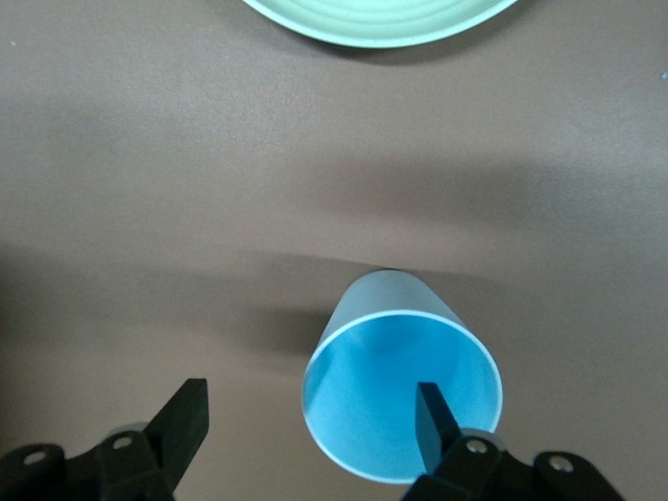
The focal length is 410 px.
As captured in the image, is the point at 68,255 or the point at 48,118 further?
the point at 68,255

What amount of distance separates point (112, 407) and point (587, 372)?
0.975 feet

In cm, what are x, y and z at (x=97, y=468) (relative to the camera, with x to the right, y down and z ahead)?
(-6.0, 5.3, 10.0)

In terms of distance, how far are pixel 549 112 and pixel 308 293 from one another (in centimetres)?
15.8

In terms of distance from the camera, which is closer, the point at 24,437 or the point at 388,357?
the point at 388,357

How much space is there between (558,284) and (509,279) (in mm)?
28

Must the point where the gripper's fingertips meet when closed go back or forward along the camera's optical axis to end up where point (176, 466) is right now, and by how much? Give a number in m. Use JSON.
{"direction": "back", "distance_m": 0.039}

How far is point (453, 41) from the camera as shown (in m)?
0.194

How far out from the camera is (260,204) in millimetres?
221

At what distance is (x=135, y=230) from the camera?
0.750ft

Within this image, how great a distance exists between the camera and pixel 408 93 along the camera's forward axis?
20.2 centimetres

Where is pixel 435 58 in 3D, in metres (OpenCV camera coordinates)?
(0.048, -0.096, 0.197)

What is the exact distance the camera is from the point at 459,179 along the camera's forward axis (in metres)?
0.212

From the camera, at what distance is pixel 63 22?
0.201 meters

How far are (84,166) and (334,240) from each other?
0.471 feet

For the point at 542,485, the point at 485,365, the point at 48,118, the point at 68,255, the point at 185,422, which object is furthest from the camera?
the point at 68,255

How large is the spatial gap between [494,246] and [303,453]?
0.177 m

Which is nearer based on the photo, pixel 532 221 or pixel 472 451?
pixel 472 451

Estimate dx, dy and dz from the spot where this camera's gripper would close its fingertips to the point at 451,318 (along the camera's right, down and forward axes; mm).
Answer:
(53, -38, -14)

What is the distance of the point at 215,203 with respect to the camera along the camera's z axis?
222 millimetres

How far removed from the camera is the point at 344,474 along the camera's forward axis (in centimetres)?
26.6

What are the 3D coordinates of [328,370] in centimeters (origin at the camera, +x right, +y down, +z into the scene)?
(-0.4, 5.5, 19.4)

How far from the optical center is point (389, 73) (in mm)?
200

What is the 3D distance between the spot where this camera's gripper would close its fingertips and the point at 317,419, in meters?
0.005

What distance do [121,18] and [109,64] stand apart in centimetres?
2.3

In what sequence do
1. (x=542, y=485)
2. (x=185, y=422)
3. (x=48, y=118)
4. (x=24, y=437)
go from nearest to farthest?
(x=542, y=485) → (x=185, y=422) → (x=48, y=118) → (x=24, y=437)

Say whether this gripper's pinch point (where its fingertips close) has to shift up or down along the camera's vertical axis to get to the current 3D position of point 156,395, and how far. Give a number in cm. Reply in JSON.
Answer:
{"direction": "down", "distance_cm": 2.7}
